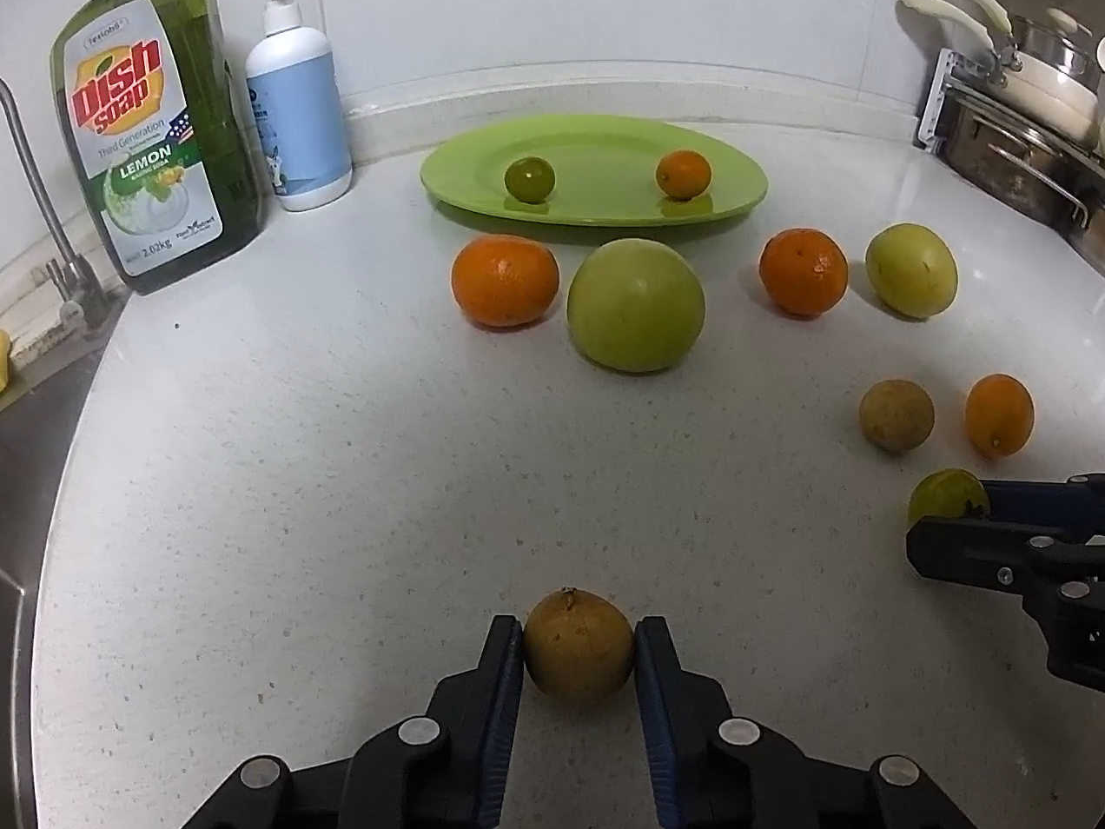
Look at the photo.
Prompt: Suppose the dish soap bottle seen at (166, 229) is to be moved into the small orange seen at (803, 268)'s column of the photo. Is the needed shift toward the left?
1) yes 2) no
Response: 2)

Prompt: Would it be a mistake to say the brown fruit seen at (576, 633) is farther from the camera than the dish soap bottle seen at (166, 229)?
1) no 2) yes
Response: 2)

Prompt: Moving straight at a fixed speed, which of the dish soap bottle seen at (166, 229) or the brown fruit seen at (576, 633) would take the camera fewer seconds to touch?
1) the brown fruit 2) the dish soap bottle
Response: 1)

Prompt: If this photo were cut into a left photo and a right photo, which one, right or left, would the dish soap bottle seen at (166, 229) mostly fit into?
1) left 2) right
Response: 1)

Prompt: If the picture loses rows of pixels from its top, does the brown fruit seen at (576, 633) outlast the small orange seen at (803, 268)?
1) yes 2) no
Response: 1)

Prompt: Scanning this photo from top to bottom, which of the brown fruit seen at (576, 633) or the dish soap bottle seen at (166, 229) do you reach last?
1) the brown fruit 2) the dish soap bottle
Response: 1)

